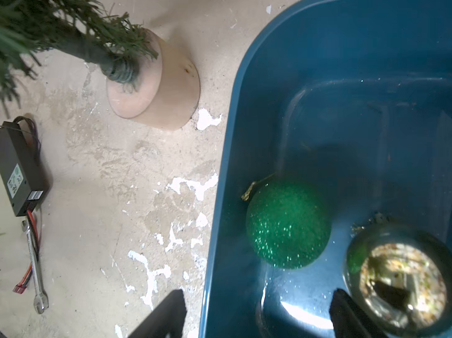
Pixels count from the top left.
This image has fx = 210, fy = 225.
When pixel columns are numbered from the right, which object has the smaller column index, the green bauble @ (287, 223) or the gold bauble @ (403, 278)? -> the gold bauble
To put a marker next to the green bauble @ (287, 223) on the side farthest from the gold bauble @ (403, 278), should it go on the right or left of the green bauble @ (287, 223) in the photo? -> left
